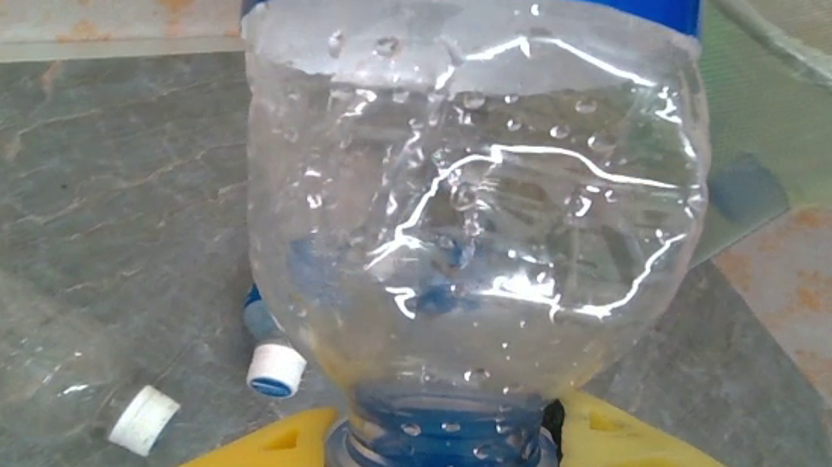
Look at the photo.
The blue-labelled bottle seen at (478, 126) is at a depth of 65 millimeters.
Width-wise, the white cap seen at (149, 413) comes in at 20 millimeters.
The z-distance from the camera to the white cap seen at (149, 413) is 299 millimeters.
